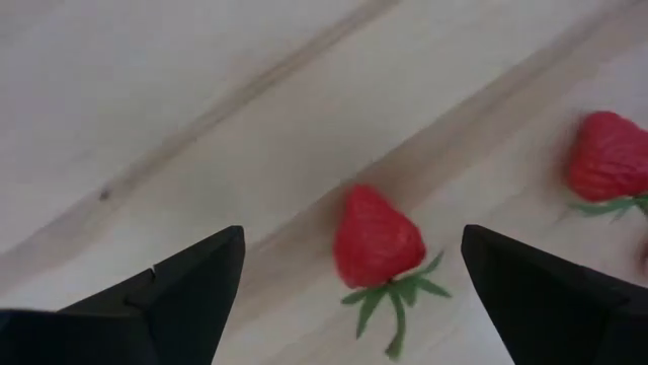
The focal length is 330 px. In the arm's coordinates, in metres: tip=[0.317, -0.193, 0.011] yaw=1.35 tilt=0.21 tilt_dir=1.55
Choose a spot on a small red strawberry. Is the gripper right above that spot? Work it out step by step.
Small red strawberry: pixel (377, 243)
Going straight down, the gripper lands at: (356, 242)
Offset right in the picture ≈ 0.003 m
Offset up in the picture ≈ 0.004 m
Picture right, in the arm's axes = (cos(yaw), sin(yaw)) = (cos(1.35), sin(1.35)) = (0.219, 0.976)
Picture up, in the arm's axes = (-sin(yaw), cos(yaw)) = (-0.976, 0.219)
Move = offset right × picture right + offset up × picture up = 0.003 × (0.219, 0.976) + 0.004 × (-0.976, 0.219) = (-0.003, 0.004) m
Target = tip + move = (0.317, -0.193) + (-0.003, 0.004) = (0.314, -0.189) m
Length of the move = √((-0.003)² + 0.004²) = 0.005 m
Lined up (within 0.02 m)? 0.005 < 0.02, so yes
